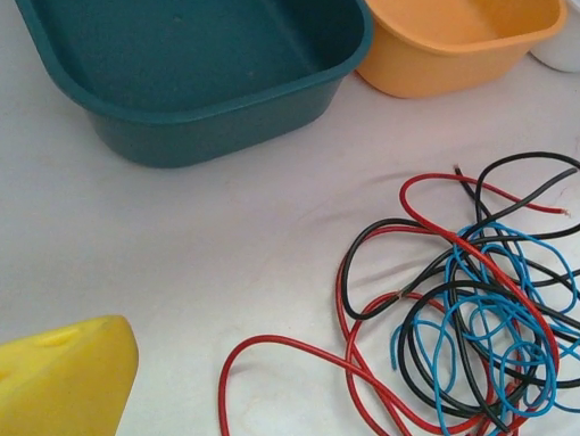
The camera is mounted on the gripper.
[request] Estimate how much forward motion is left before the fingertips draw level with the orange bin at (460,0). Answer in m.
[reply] 0.345m
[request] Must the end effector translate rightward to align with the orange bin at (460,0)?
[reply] yes
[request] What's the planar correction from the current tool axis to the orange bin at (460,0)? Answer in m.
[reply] 0.091m right, 0.038m up
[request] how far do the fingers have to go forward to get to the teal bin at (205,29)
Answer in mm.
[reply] 238mm
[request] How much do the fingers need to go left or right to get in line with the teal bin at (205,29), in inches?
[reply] 3.9in left
